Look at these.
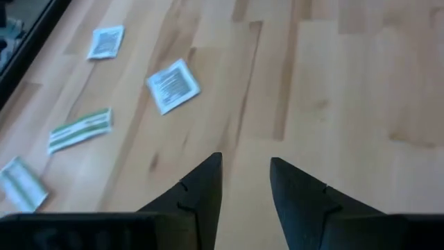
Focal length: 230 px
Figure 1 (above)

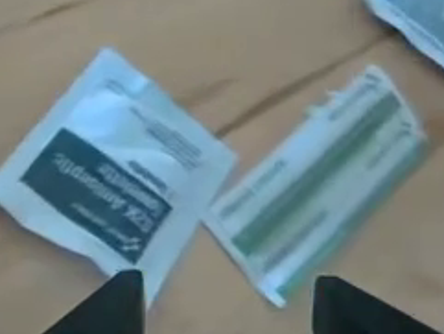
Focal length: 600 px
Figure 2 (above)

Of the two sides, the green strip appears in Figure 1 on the left.
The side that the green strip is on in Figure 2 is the right.
